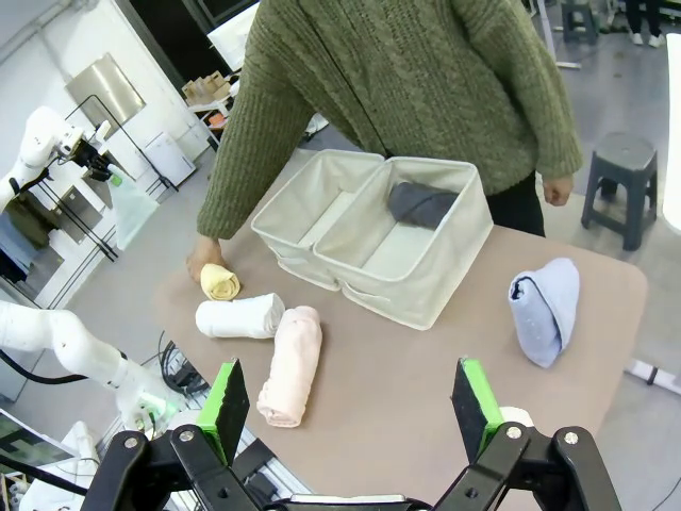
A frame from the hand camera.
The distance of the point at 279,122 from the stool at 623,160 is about 1.40 m.
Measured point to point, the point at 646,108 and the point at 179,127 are 4.55 m apart.
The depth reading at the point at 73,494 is 0.85 m.
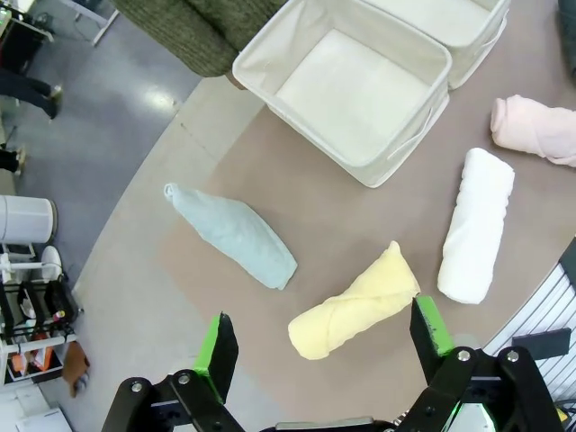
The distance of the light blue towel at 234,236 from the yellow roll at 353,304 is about 0.21 m.
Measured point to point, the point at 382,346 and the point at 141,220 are 1.75 m apart.
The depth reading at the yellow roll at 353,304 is 0.46 m.
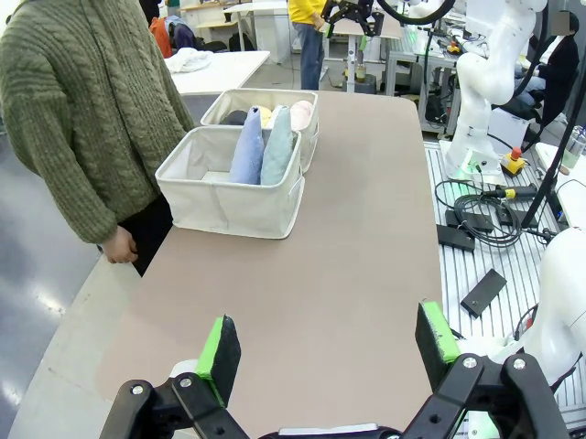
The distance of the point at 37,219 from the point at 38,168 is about 2.30 m.
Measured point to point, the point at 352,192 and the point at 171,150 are 0.46 m apart.
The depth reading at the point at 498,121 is 2.02 m.
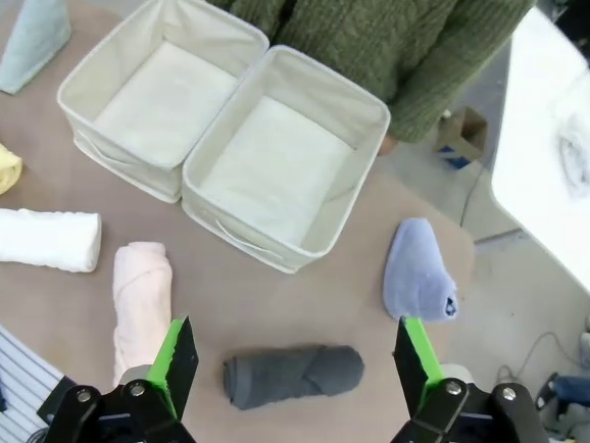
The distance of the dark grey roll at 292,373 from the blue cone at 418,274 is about 0.24 m.
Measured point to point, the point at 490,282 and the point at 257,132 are 1.76 m apart.
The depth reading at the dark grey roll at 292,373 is 0.49 m.
